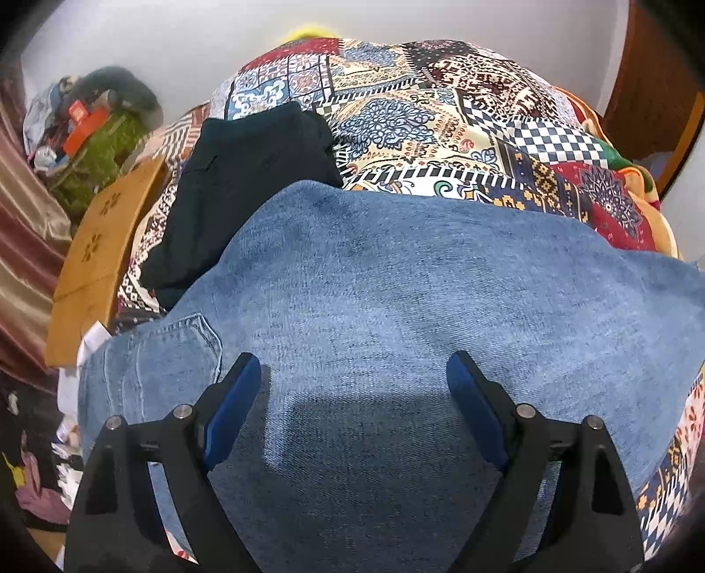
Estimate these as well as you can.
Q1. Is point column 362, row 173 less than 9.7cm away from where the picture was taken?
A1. No.

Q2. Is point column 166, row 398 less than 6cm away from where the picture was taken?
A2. No.

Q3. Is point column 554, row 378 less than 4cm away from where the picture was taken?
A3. No.

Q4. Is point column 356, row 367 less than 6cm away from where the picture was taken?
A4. No.

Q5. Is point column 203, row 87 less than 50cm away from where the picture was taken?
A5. No.

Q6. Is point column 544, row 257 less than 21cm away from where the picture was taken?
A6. Yes.

